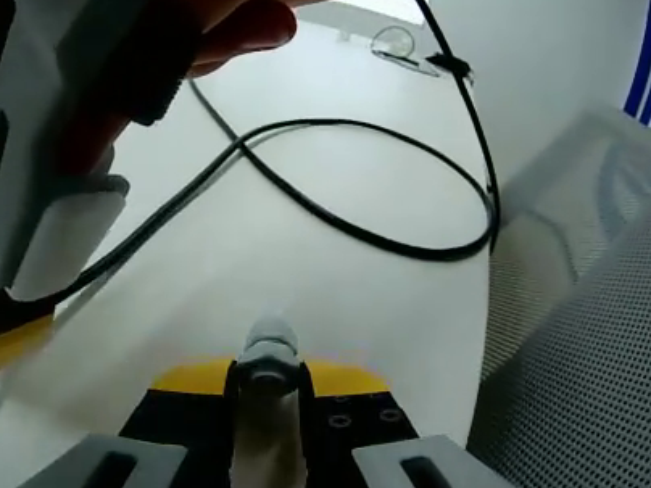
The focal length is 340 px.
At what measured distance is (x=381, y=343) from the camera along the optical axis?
0.16 metres

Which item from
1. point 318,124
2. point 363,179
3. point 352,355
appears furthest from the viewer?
point 318,124

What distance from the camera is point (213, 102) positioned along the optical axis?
34.1 centimetres

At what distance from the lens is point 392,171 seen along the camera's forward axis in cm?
31.5

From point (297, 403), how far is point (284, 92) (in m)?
0.40

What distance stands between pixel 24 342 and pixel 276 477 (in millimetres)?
92

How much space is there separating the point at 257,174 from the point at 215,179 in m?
0.03

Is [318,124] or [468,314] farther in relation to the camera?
[318,124]

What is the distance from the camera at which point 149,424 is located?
0.06m

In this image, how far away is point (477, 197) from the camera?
33.0cm

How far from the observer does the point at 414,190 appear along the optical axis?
0.971 ft

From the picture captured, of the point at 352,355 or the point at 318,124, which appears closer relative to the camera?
the point at 352,355

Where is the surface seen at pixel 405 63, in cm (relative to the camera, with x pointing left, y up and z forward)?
(-31.4, 64.0, 109.9)

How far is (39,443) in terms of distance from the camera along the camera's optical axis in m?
0.07

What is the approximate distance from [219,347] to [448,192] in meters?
0.26

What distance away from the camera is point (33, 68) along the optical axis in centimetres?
3.0

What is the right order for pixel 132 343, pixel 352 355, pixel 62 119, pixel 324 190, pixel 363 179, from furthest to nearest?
1. pixel 363 179
2. pixel 324 190
3. pixel 352 355
4. pixel 132 343
5. pixel 62 119

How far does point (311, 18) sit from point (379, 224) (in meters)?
2.73

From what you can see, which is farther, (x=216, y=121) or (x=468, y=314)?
(x=216, y=121)

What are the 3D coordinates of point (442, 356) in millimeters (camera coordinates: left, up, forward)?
(-62, -58, 164)

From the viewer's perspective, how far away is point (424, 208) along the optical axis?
27.6 centimetres

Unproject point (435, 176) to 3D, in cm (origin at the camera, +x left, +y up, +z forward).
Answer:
(-11.7, 6.7, 34.0)

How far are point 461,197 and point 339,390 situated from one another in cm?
27.4
